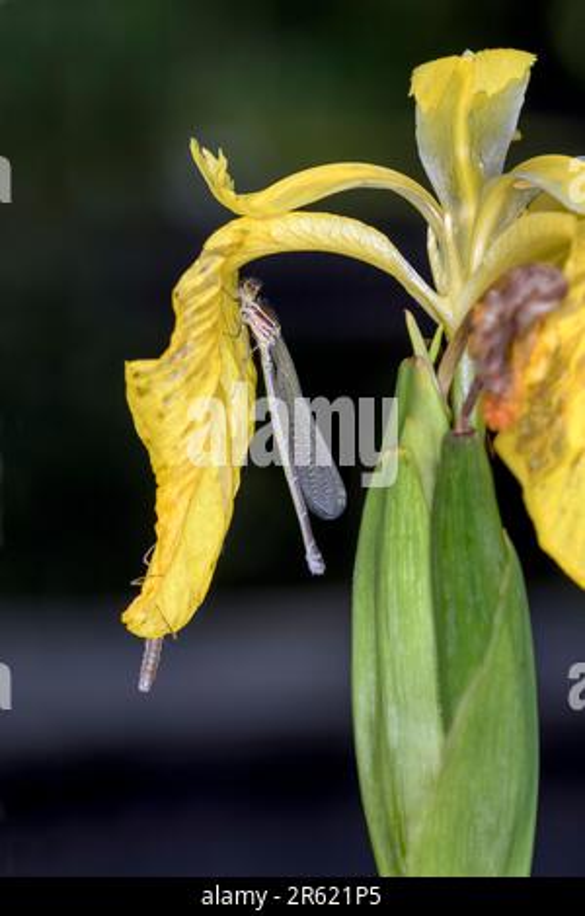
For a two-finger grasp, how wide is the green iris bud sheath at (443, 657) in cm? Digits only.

1.8

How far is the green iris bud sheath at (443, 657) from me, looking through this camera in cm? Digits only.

22.7

